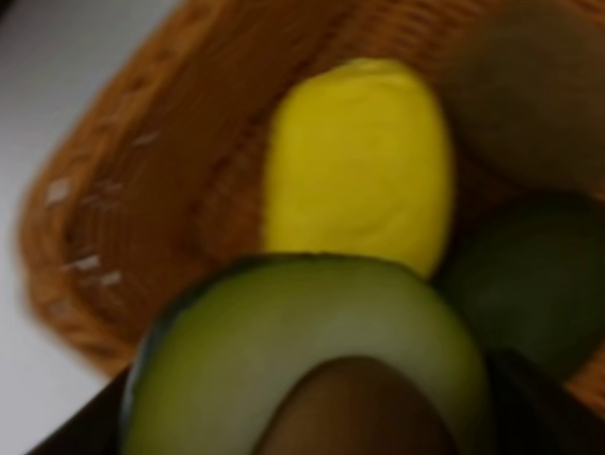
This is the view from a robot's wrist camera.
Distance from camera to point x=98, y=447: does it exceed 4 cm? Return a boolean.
True
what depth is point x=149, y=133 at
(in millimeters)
I'd estimate 190 mm.
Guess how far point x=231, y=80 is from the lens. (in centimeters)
20.7 cm from the camera.
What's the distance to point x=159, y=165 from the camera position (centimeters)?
Roughly 20.4 cm.
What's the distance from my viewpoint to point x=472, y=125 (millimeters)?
Approximately 236 mm.
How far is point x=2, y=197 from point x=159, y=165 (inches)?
Somewhere around 3.7 in.
